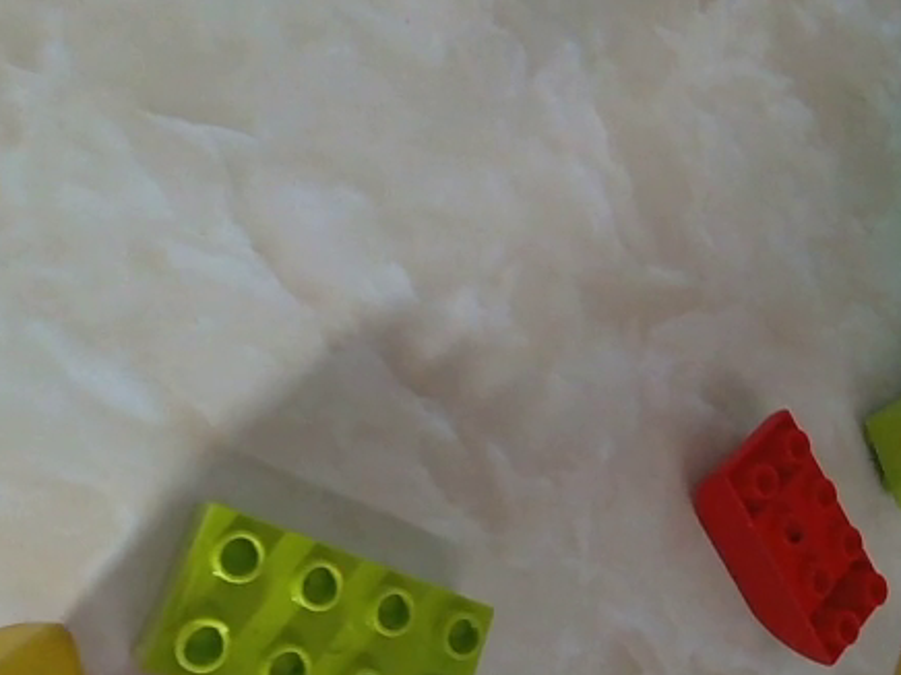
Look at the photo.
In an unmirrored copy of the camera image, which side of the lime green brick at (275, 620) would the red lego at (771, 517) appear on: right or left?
Right.
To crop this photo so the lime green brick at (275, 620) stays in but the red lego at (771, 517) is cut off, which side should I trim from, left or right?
Right.
